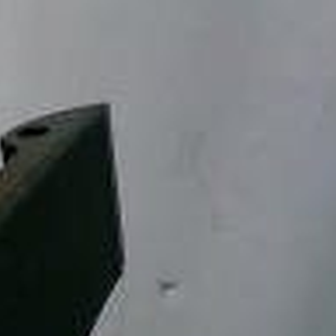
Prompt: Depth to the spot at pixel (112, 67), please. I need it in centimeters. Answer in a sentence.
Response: The range from the camera to the spot at pixel (112, 67) is 23.3 centimeters.

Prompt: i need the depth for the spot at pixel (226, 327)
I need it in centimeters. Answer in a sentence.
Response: The estimated depth of the spot at pixel (226, 327) from the camera is 24.0 centimeters.

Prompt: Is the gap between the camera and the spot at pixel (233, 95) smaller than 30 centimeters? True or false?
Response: true

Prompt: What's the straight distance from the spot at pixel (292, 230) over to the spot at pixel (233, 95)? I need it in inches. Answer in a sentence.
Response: The actual distance between the spot at pixel (292, 230) and the spot at pixel (233, 95) is close to 1.7 inches.

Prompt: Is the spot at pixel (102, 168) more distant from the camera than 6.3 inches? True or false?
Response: false

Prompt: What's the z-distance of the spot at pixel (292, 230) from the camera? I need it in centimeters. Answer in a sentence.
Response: The depth of the spot at pixel (292, 230) is 22.5 centimeters.

